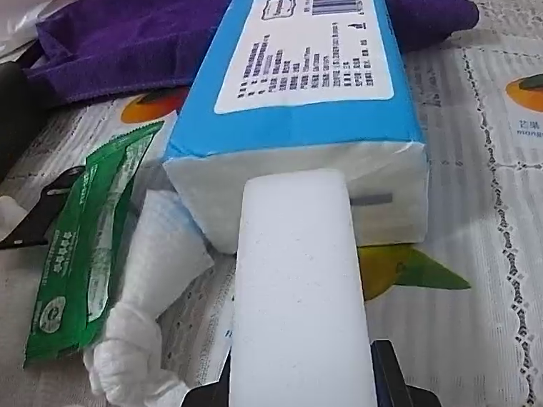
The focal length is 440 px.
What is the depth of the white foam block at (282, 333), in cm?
10.1
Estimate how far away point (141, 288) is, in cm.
14.8
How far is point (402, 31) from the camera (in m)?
0.254
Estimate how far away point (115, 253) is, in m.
0.155
